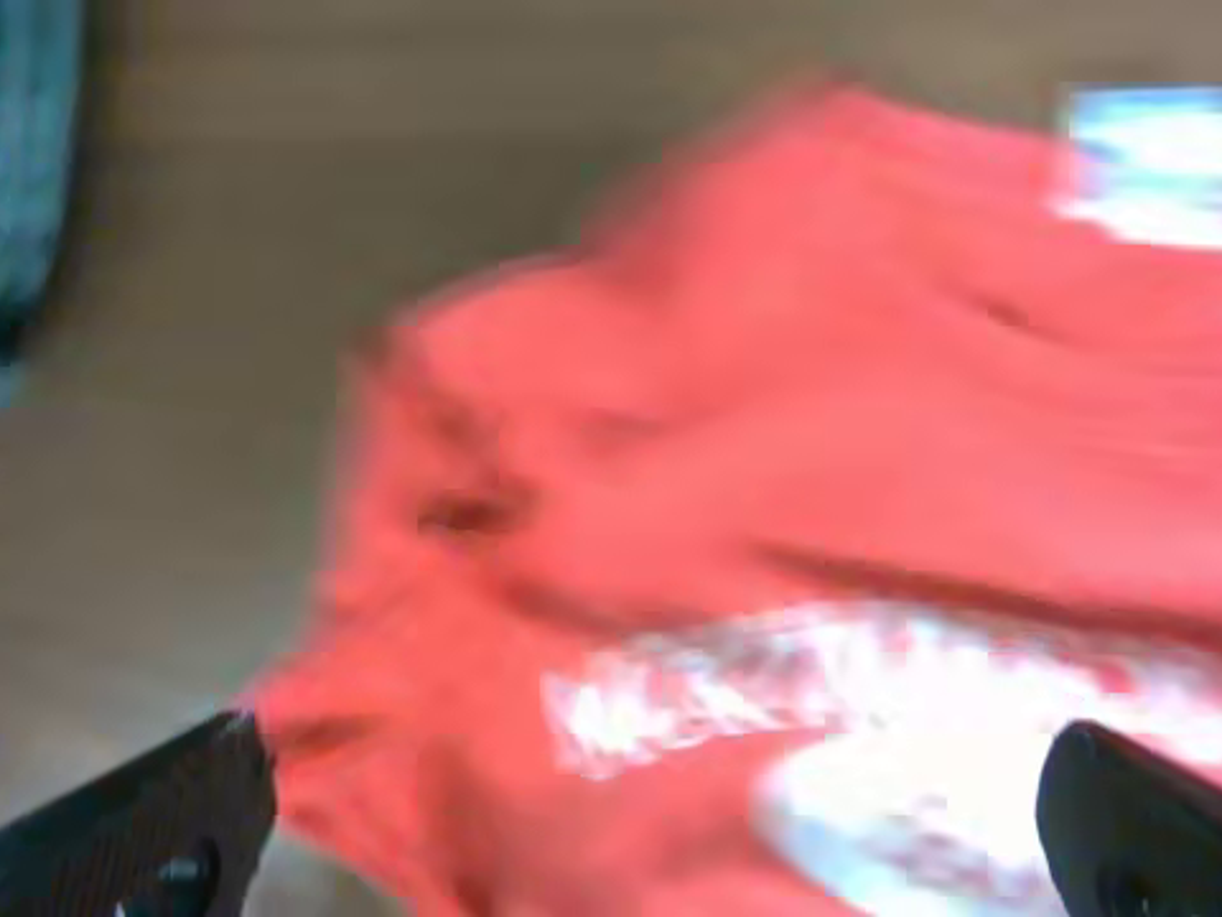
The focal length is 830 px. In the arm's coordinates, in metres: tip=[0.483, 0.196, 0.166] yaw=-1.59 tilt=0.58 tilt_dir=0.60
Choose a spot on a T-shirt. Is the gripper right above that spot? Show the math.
T-shirt: at (869, 510)
Where the gripper would land: (851, 589)
Offset right in the picture ≈ 0.005 m
Offset up in the picture ≈ 0.024 m
Picture right, in the arm's axes = (cos(yaw), sin(yaw)) = (cos(-1.59), sin(-1.59)) = (-0.019, -1.000)
Picture up, in the arm's axes = (-sin(yaw), cos(yaw)) = (1.000, -0.019)
Move = offset right × picture right + offset up × picture up = 0.005 × (-0.019, -1.000) + 0.024 × (1.000, -0.019) = (0.024, -0.005) m
Target = tip + move = (0.483, 0.196) + (0.024, -0.005) = (0.507, 0.191) m
Distance to move = √(0.024² + (-0.005)²) = 0.025 m
Lined up (within 0.02 m)? 0.025 ≥ 0.02, so no
